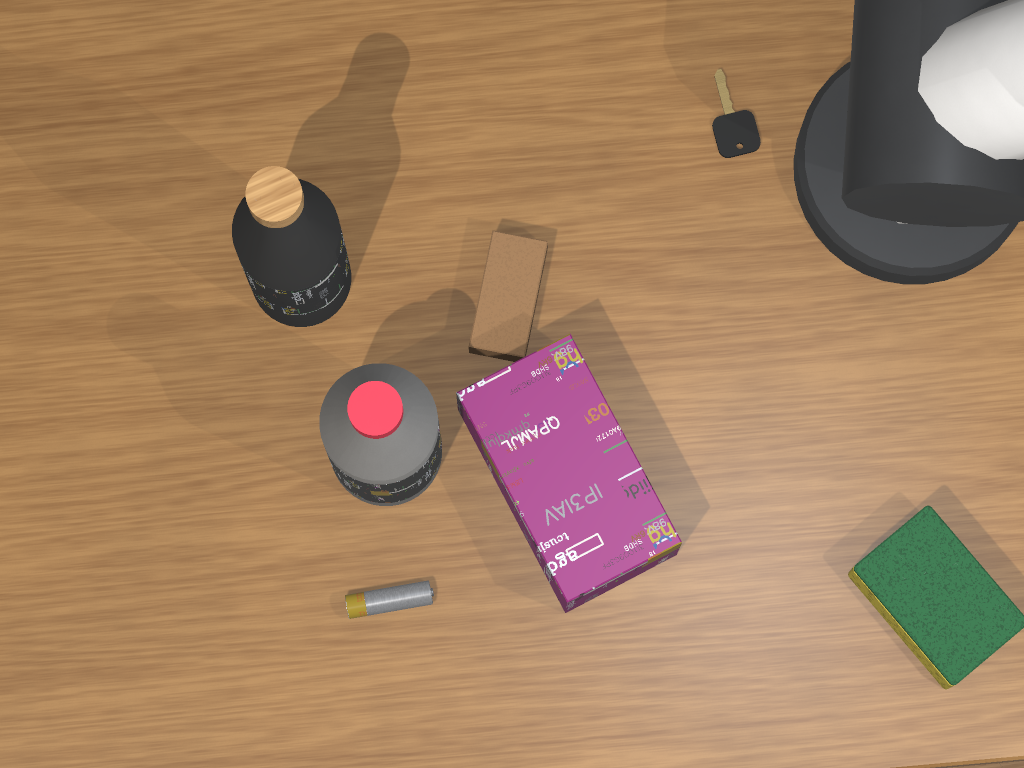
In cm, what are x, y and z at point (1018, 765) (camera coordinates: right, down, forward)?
(40.4, 30.4, 266.5)

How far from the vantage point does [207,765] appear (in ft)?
6.376

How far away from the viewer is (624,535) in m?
1.898

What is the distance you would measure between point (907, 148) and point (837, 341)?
0.225m

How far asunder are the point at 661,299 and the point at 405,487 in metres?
0.203

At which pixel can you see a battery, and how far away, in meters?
(389,599), 1.944 meters

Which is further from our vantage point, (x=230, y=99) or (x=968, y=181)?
(x=230, y=99)

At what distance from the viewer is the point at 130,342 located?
198.3 cm

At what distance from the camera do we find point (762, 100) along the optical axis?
6.584 feet

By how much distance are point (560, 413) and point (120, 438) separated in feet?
0.878

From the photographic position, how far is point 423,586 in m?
1.947

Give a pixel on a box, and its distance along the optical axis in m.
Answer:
(508, 296), 1.964 m

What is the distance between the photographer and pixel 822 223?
1961mm

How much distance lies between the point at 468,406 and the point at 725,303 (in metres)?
0.181

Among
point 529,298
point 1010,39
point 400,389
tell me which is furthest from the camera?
point 529,298

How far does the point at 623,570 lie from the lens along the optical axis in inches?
74.59

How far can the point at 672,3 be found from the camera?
2017 mm

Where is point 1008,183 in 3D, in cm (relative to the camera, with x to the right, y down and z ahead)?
(26.5, -10.7, 178.3)
